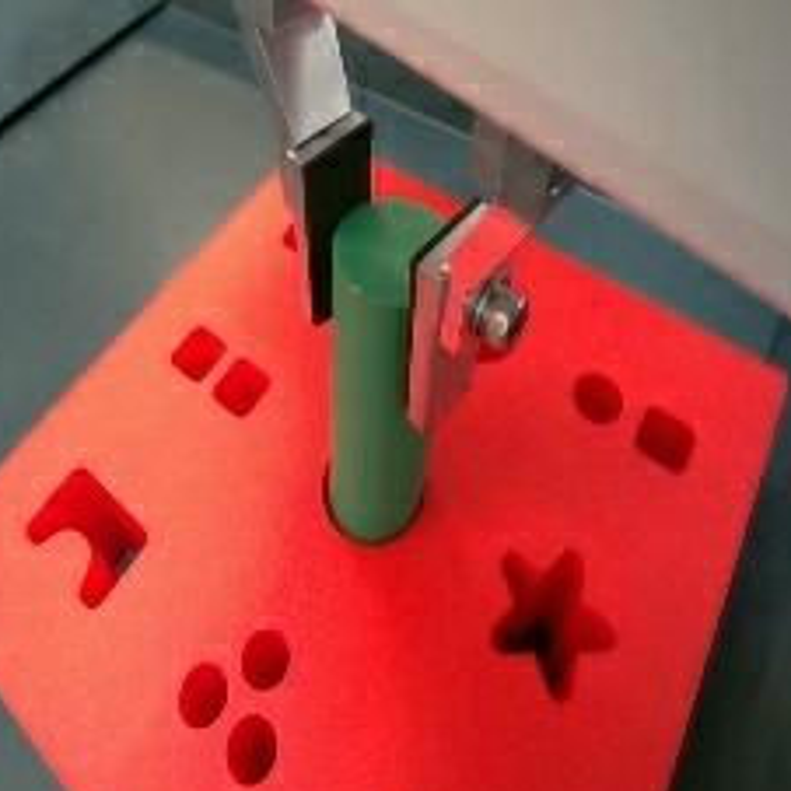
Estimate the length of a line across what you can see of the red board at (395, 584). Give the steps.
Actual size: about 24.5 cm
Edges: (2, 466), (699, 675)
Size in the image = sqrt((699 - 2)^2 + (675 - 466)^2) = 728 px
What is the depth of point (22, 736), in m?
0.21
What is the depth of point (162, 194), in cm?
35.8
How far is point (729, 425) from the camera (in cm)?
19.5
